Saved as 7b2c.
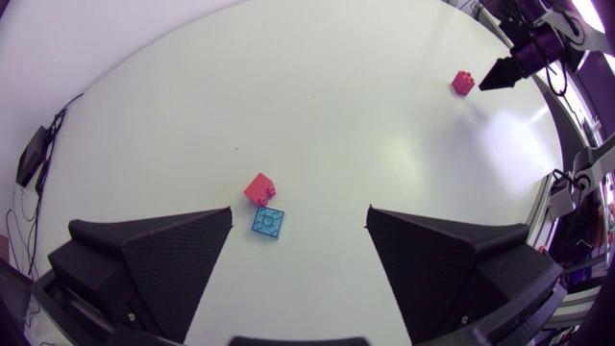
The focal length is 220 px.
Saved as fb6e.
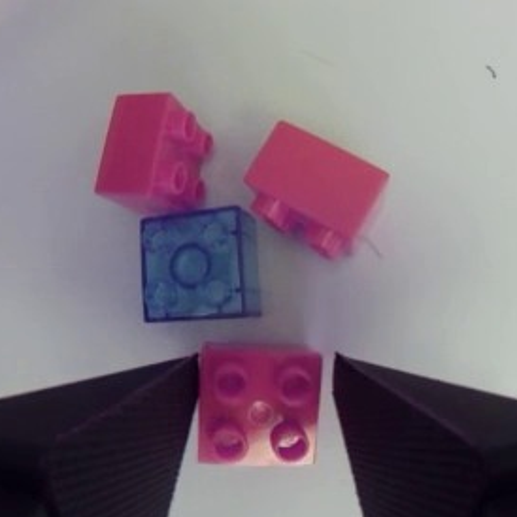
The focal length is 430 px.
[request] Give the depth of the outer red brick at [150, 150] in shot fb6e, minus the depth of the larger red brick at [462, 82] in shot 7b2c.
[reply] -21.0 cm.
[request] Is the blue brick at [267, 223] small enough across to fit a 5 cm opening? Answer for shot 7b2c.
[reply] Yes.
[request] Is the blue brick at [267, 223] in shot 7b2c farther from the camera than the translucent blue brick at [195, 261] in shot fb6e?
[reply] Yes.
